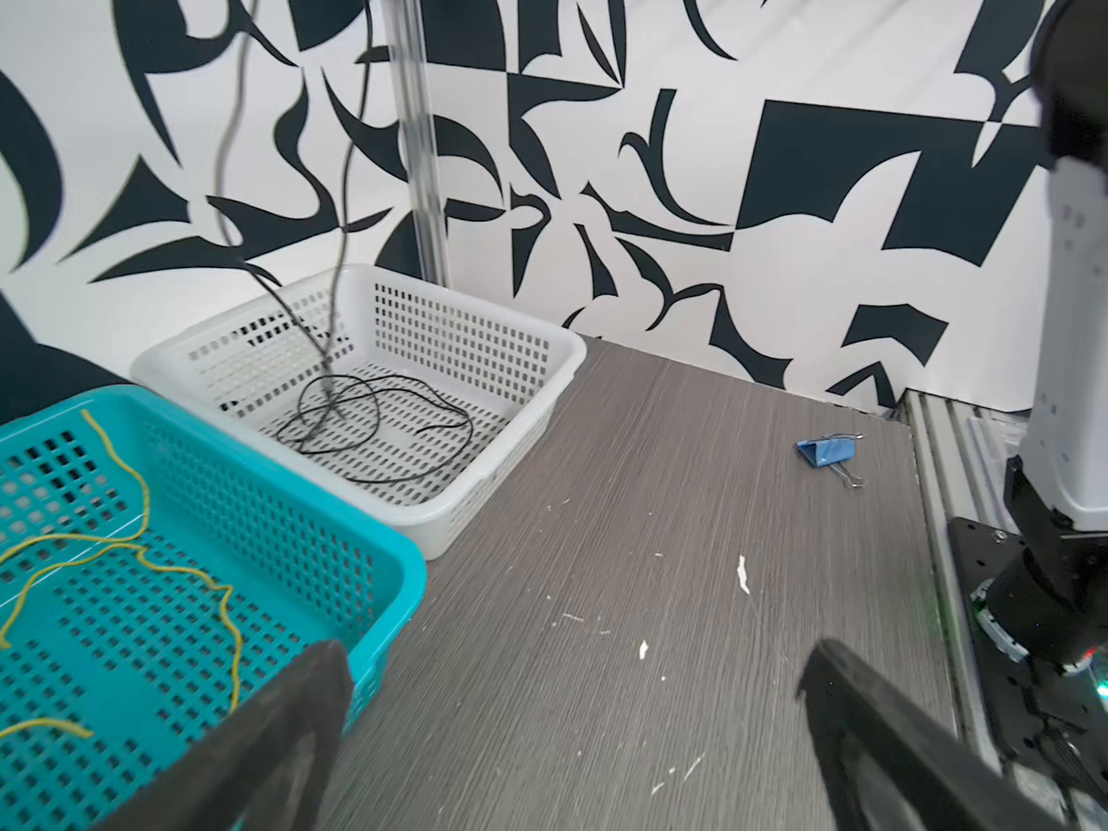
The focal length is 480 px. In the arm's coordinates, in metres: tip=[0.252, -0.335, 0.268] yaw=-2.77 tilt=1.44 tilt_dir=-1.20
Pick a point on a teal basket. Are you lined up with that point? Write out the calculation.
Teal basket: at (117, 658)
Going straight down, the gripper lands: below the picture
Gap right in the picture ≈ -0.302 m
Gap up in the picture ≈ 0.125 m
Picture right, in the arm's axes = (cos(yaw), sin(yaw)) = (cos(-2.77), sin(-2.77)) = (-0.932, -0.363)
Picture up, in the arm's axes = (-sin(yaw), cos(yaw)) = (0.363, -0.932)
Move = gap right × picture right + gap up × picture up = -0.302 × (-0.932, -0.363) + 0.125 × (0.363, -0.932) = (0.327, -0.007) m
Target = tip + move = (0.252, -0.335) + (0.327, -0.007) = (0.579, -0.342) m
Length of the move = √(0.327² + (-0.007)²) = 0.327 m
Lined up (within 0.02 m)? 0.327 ≥ 0.02, so no
